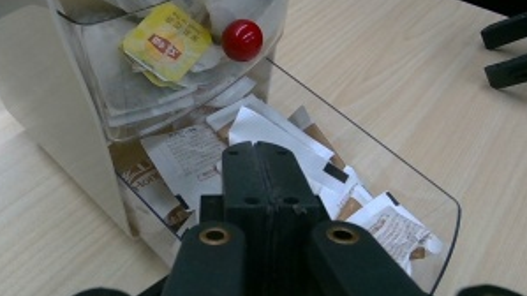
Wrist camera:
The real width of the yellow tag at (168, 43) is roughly 3 cm.
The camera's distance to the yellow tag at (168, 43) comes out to 16 cm.
